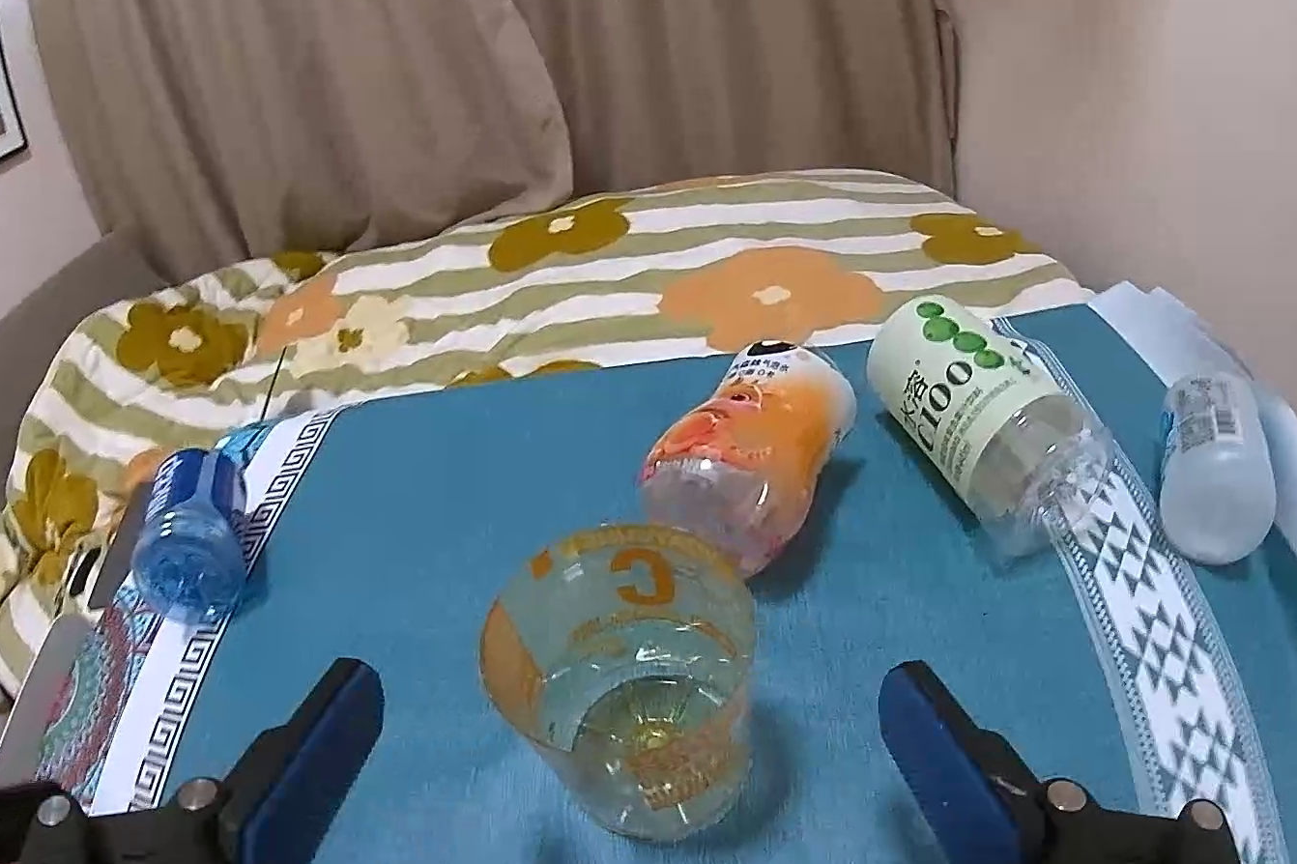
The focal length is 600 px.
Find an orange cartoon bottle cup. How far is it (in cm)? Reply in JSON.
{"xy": [734, 474], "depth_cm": 18.2}
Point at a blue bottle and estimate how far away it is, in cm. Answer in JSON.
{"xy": [187, 561], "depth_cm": 22.9}
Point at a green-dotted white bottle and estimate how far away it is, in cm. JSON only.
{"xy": [1013, 444], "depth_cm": 17.6}
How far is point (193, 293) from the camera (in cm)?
107.5
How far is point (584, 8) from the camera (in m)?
0.939
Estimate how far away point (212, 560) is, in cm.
23.6
